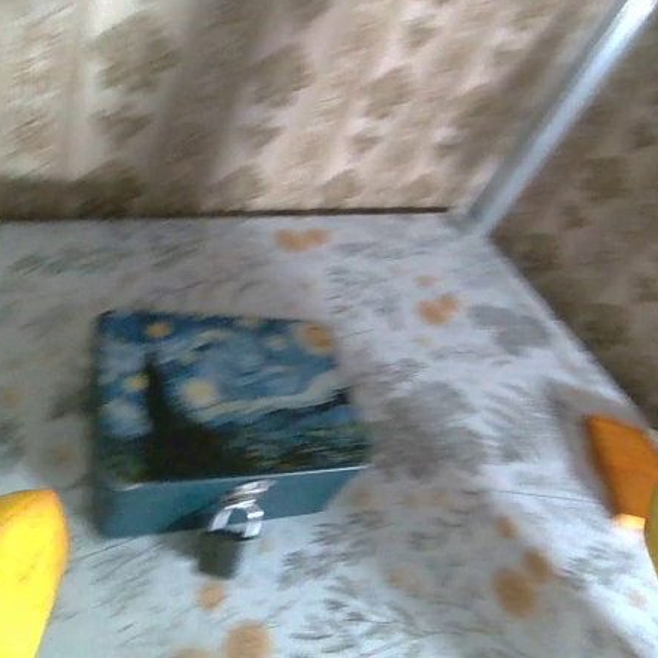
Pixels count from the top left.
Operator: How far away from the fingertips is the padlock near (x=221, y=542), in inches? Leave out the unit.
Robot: 11.9
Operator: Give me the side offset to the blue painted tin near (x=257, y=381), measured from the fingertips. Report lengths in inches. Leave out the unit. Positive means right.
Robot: -2.4
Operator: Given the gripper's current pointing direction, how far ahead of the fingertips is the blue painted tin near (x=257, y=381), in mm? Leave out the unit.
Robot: 265
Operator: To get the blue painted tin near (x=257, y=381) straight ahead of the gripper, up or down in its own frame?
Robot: down
